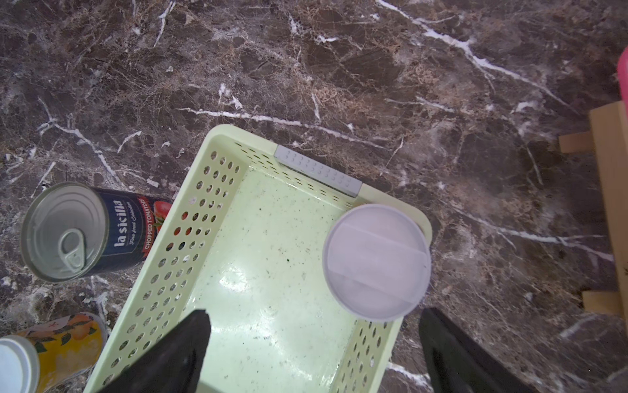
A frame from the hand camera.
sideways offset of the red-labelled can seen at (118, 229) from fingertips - 16.2 centimeters left
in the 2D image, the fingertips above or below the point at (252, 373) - above
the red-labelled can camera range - 18.2 centimeters
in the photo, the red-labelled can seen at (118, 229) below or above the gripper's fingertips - above
